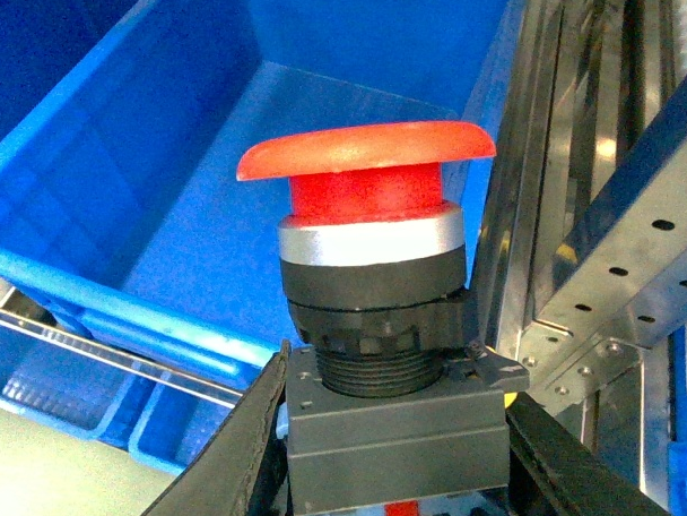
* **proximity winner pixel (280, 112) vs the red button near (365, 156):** The red button near (365, 156)
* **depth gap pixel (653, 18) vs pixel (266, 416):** 627 mm
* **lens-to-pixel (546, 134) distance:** 588 mm
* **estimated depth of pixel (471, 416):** 70 mm
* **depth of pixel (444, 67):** 535 mm
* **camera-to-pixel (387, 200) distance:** 68 mm
